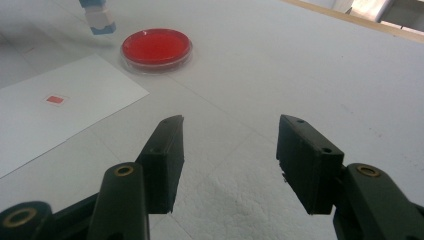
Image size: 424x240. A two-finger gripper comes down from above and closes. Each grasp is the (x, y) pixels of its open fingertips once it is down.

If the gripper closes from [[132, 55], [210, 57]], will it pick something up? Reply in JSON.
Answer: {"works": false, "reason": "finger_hits_object"}

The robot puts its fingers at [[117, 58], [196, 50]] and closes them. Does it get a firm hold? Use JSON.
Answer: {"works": true}

